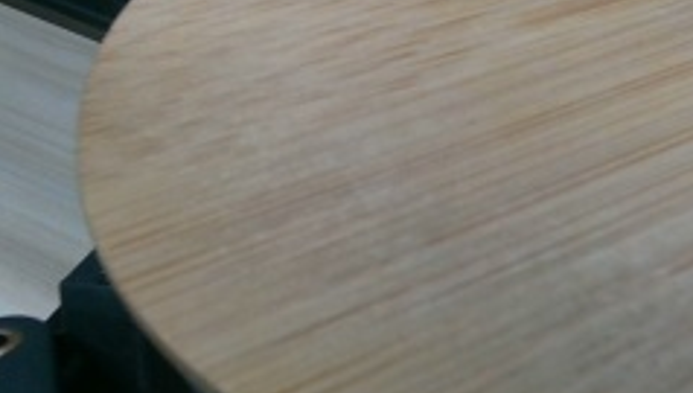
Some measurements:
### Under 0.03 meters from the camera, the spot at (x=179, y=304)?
No.

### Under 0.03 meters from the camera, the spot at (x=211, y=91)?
No.

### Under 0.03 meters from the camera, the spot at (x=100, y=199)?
No.

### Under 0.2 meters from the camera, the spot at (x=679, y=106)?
Yes.

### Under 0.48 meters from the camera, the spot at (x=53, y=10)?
Yes.

